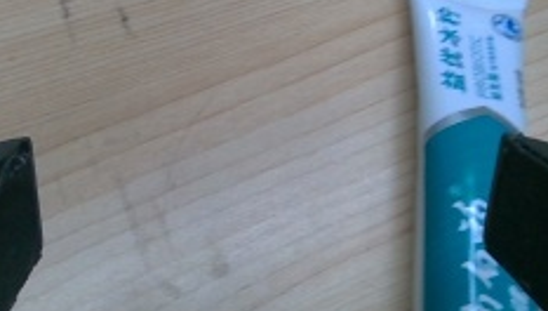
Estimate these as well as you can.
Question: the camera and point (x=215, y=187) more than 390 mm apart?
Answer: No.

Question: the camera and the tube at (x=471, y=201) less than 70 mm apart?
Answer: No.

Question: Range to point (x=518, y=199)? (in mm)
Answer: 93 mm.

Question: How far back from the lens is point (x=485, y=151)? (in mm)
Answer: 161 mm.

